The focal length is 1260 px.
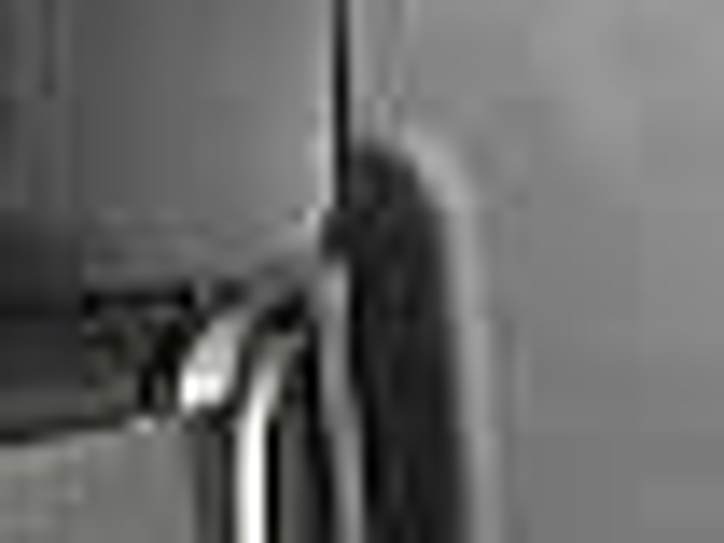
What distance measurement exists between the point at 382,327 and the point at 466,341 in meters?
0.028

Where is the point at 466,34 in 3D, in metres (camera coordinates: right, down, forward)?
(0.035, -0.079, 0.425)

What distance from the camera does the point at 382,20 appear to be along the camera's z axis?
1.426ft

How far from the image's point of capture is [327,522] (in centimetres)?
38.7

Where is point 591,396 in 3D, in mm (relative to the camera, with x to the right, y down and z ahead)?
(73, 40, 398)

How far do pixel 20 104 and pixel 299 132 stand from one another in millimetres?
134

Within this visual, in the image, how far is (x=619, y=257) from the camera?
40.1cm

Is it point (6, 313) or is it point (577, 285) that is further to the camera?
point (6, 313)

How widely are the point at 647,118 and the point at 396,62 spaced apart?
8.7cm

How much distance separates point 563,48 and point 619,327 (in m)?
0.093

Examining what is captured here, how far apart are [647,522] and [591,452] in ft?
0.089

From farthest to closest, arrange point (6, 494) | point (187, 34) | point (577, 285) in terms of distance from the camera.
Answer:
1. point (187, 34)
2. point (577, 285)
3. point (6, 494)

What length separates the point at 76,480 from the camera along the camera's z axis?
12.27 inches

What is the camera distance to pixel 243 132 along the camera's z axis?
0.486 meters

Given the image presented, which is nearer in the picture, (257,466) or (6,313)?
(257,466)

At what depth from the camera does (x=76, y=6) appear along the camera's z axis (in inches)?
20.87

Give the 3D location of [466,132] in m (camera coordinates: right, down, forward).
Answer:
(0.035, -0.046, 0.420)

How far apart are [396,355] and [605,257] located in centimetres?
7.4

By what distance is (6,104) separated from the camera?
21.02 inches

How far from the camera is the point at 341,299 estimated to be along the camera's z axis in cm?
38.6

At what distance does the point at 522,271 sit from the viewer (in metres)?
0.409

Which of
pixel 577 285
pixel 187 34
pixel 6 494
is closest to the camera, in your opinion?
pixel 6 494
